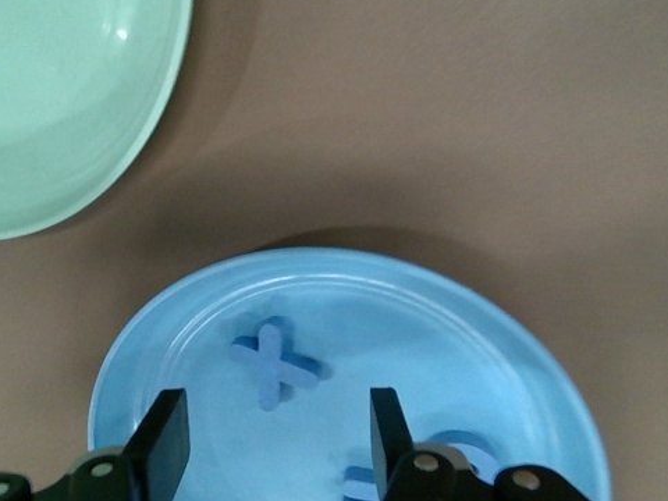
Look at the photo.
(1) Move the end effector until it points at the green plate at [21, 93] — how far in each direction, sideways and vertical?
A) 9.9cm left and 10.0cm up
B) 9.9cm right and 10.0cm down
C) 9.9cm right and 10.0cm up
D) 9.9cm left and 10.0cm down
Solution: A
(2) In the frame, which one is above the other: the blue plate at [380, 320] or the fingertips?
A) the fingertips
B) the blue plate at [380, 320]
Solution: B
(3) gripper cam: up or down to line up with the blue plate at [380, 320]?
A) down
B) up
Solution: B
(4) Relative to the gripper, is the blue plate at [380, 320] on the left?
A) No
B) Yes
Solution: A
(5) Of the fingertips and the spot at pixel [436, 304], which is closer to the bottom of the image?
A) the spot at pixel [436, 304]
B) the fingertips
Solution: B
